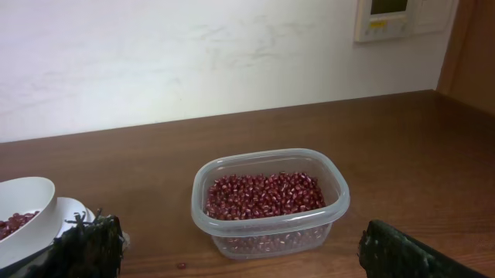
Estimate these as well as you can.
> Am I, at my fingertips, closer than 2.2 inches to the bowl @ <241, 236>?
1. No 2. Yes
1
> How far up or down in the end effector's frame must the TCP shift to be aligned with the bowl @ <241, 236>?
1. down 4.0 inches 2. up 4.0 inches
1
